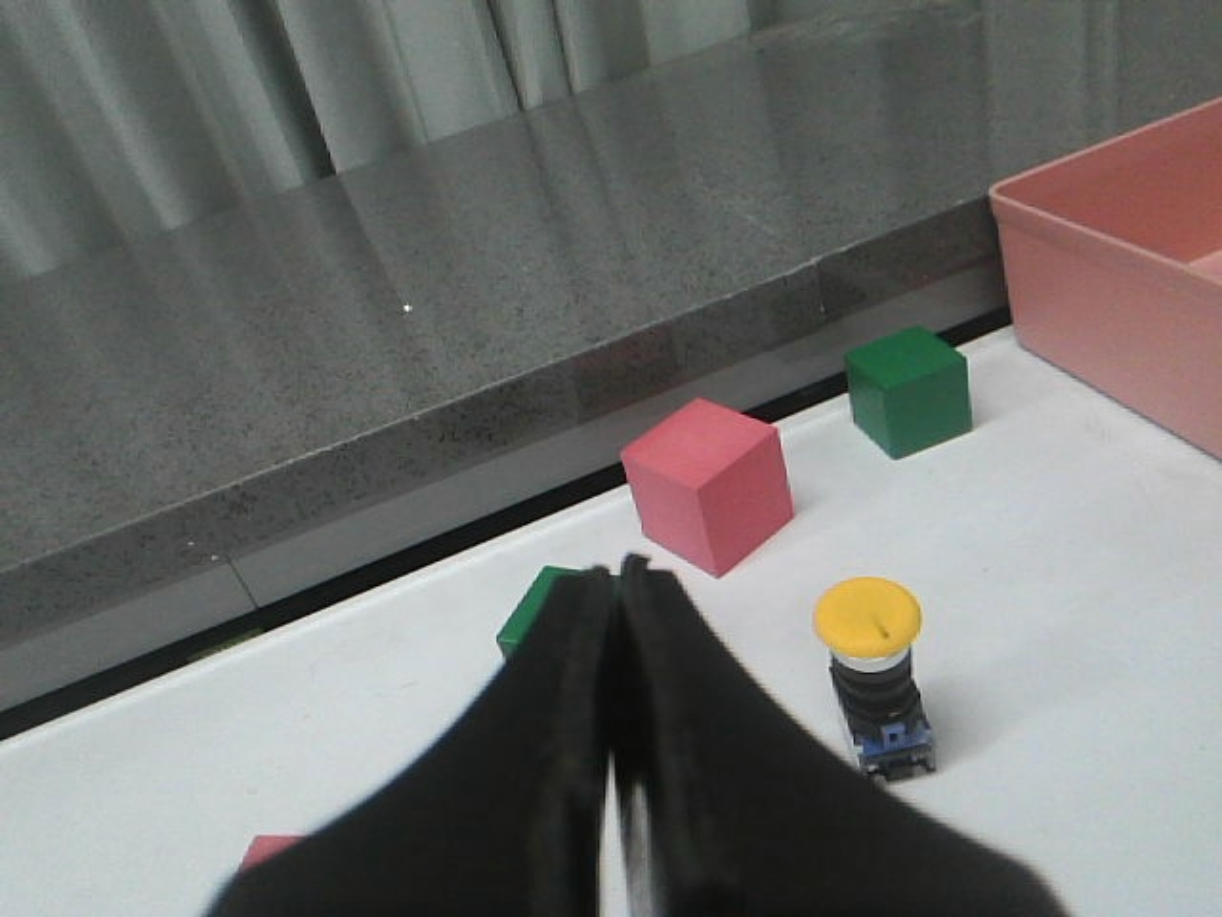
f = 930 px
The green cube at x=909, y=400 is roughly 68 millimeters across.
From the lens, the green cube at x=909, y=400 is about 503 millimeters away.
